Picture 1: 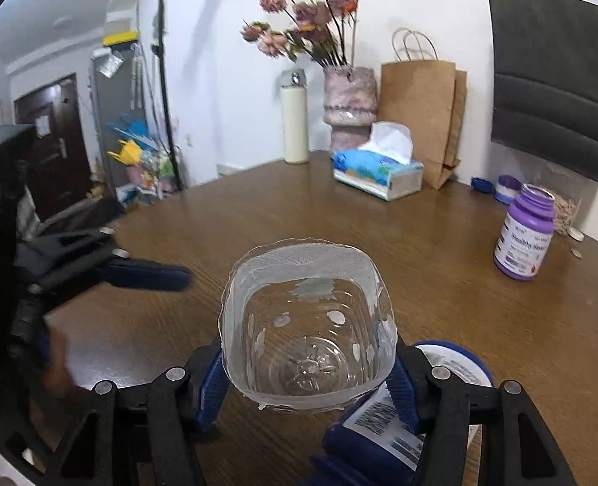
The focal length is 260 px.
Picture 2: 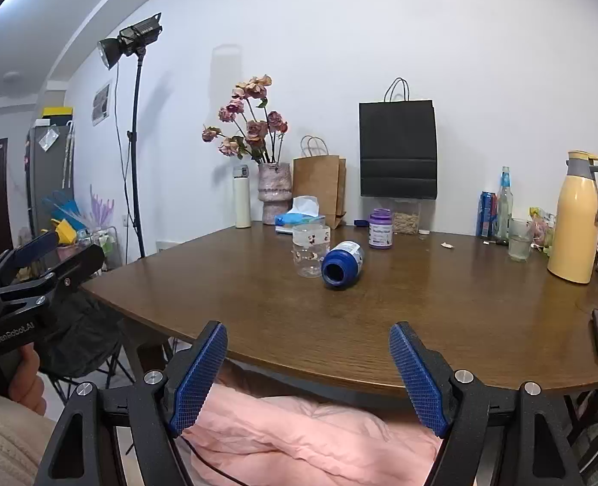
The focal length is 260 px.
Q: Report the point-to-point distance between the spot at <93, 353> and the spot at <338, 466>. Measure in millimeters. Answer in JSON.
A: {"answer_mm": 1125}
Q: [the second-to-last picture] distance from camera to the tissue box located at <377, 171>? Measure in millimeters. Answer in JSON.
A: {"answer_mm": 394}
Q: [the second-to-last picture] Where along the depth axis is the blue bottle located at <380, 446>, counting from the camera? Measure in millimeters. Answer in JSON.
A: {"answer_mm": 70}
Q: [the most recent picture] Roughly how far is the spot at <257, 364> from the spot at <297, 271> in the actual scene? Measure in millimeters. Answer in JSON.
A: {"answer_mm": 249}
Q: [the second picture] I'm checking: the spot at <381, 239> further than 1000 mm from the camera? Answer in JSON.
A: {"answer": false}
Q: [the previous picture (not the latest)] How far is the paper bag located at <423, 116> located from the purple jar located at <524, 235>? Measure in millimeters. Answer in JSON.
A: {"answer_mm": 341}
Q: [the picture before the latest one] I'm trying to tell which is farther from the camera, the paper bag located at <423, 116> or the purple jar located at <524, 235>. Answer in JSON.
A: {"answer": "paper bag"}
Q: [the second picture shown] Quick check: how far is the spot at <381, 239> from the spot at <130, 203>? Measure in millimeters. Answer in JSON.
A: {"answer_mm": 1657}
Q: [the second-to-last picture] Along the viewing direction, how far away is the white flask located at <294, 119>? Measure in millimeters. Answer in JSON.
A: {"answer_mm": 570}
